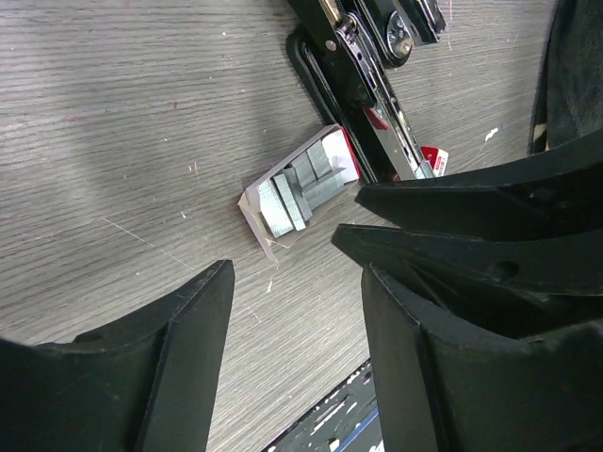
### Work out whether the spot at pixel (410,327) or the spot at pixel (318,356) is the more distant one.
The spot at pixel (318,356).

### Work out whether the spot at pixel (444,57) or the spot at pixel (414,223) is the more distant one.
The spot at pixel (444,57).

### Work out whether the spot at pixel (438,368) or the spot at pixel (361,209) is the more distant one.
The spot at pixel (361,209).

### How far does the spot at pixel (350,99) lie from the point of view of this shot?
20.9 cm.

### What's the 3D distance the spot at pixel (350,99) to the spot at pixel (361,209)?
8.3 cm.

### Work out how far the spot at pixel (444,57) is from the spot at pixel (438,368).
30.0 cm.

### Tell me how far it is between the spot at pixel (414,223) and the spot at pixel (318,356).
13.2 cm.

